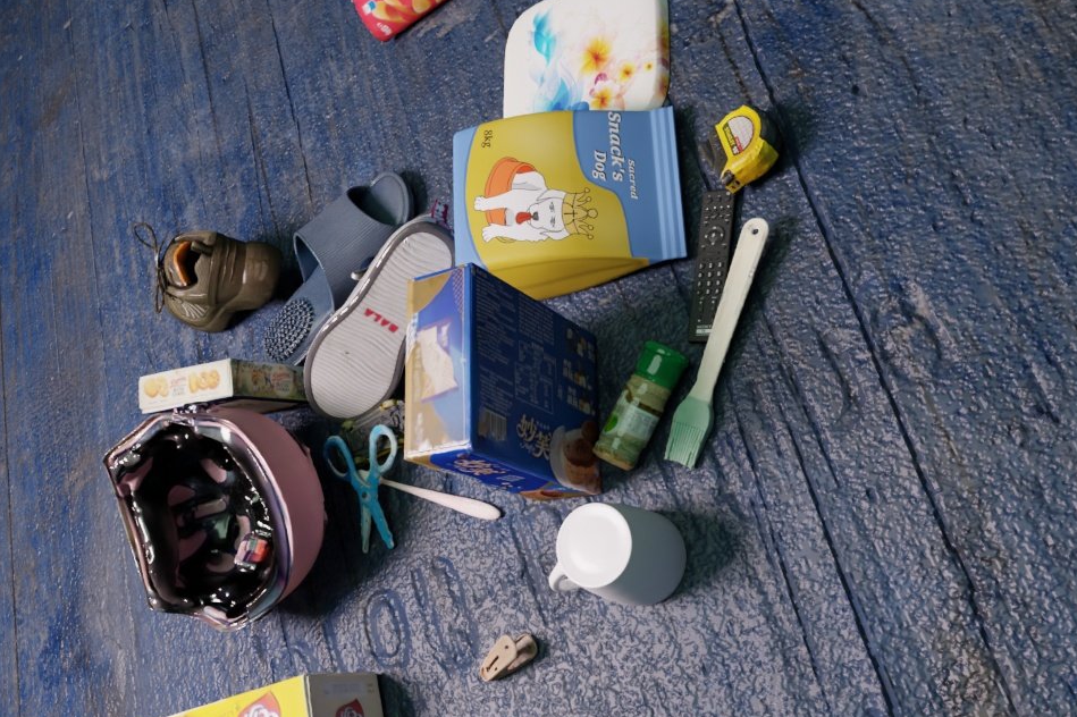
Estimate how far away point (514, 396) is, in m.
0.85
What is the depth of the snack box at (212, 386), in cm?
113.8
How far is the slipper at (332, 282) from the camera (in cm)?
115.0
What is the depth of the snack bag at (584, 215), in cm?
97.0
